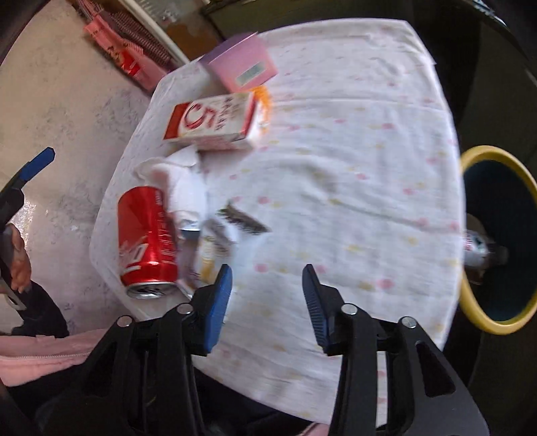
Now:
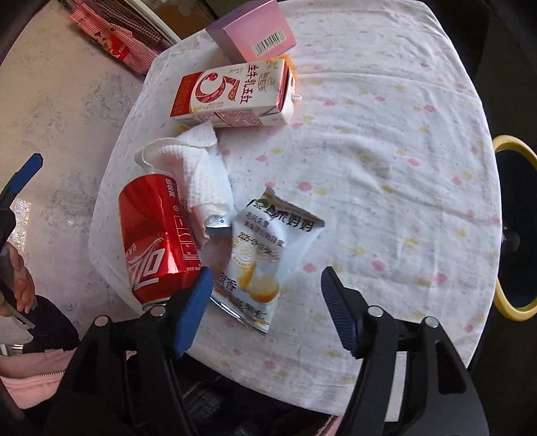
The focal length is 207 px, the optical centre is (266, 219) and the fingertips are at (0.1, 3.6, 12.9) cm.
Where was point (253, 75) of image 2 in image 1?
[227, 107]
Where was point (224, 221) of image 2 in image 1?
[196, 226]
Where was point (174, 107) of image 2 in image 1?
[167, 131]
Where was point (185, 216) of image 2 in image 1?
[167, 221]
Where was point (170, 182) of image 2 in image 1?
[158, 193]
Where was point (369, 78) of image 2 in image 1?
[333, 103]
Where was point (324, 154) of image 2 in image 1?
[283, 172]
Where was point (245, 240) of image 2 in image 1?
[208, 241]
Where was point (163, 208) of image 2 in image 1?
[151, 213]
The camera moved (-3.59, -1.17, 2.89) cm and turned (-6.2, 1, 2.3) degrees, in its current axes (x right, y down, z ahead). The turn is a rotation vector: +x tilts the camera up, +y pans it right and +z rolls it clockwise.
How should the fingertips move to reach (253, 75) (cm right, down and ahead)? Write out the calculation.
Same point in image 1: (227, 107)
Lens distortion: too large to triangulate
Depth by eye: about 14.1 cm
Right of the camera: about -1.1 cm
Down from the camera: about -11.9 cm
From the fingertips = (right, down, depth) - fingertips = (-1.1, -11.9, 14.1) - (0.1, 3.6, 12.9) = (-1.2, -15.5, 1.2) cm
Would closing now pinch that exact spot? no
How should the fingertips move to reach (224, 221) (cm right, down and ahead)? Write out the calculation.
Same point in image 1: (196, 226)
Lens distortion: too large to triangulate
Depth by eye: about 14.5 cm
Right of the camera = (x - centre x) * depth / focal length = (224 - 266) * 14.5 / 207 = -2.9 cm
Down from the camera = (y - centre y) * depth / focal length = (221 - 219) * 14.5 / 207 = 0.1 cm
From the fingertips = (right, down, depth) - fingertips = (-2.9, 0.1, 14.5) - (0.1, 3.6, 12.9) = (-3.0, -3.5, 1.6) cm
Would closing now pinch that exact spot? no
